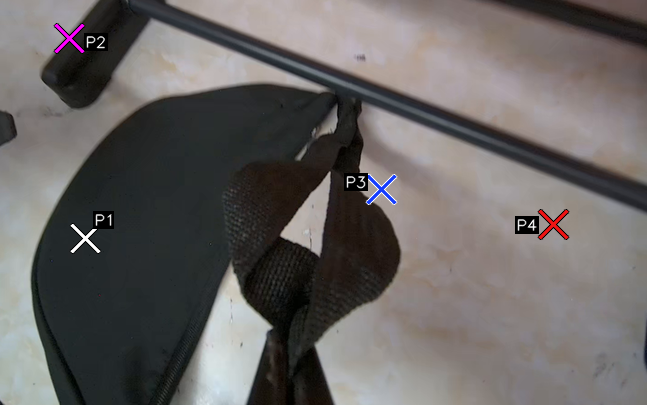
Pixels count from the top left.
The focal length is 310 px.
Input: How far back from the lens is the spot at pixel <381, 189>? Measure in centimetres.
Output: About 28.5 centimeters.
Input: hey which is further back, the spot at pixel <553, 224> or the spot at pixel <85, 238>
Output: The spot at pixel <553, 224> is the more distant one.
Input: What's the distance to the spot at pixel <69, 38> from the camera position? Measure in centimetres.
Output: Roughly 25.7 centimeters.
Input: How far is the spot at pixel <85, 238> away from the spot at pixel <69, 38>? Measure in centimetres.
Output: About 18.0 centimeters.
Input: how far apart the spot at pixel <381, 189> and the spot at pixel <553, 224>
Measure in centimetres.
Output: approx 14.7 centimeters
